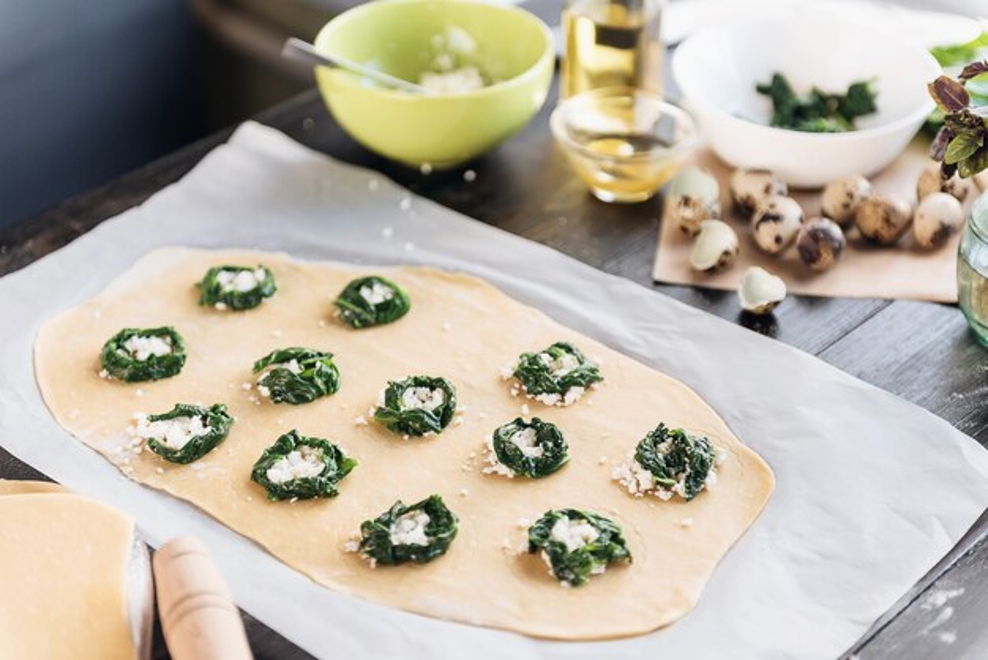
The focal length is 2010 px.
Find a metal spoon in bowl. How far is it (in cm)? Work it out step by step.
Location: (348, 65)
Opposite edges: (284, 46), (431, 92)
Span in pixels = √((431 − 284)² + (92 − 46)²) = 154 px
True span ≈ 8.6 cm
Distance = focal length × true span / span in pixels = 2010 × 8.6 / 154 = 112.2 cm
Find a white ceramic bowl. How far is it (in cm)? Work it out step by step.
Location: (805, 65)
Opposite edges: (676, 81), (931, 103)
Span in pixels = √((931 − 676)² + (103 − 81)²) = 256 px
True span ≈ 14.6 cm
Distance = focal length × true span / span in pixels = 2010 × 14.6 / 256 = 114.6 cm
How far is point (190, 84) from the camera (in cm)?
144.8
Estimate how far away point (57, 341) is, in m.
1.024
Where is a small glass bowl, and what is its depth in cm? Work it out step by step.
Location: (624, 141)
Opposite edges: (551, 125), (688, 155)
Span in pixels = √((688 − 551)² + (155 − 125)²) = 140 px
True span ≈ 7.9 cm
Distance = focal length × true span / span in pixels = 2010 × 7.9 / 140 = 113.4 cm
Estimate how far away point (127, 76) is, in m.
1.395
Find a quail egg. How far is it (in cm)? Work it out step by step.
Location: (692, 199)
Opposite edges: (681, 229), (704, 169)
Span in pixels = √((704 − 681)² + (229 − 169)²) = 64 px
True span ≈ 3.5 cm
Distance = focal length × true span / span in pixels = 2010 × 3.5 / 64 = 109.9 cm
